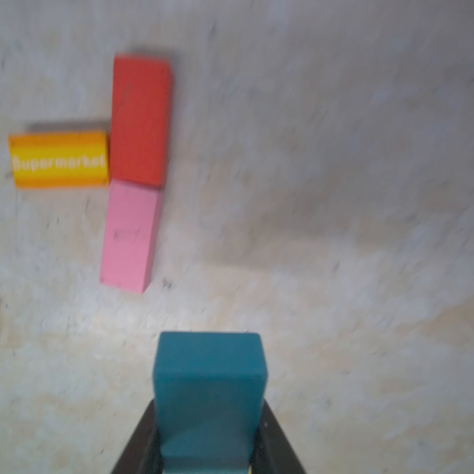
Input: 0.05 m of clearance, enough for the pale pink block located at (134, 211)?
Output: Yes
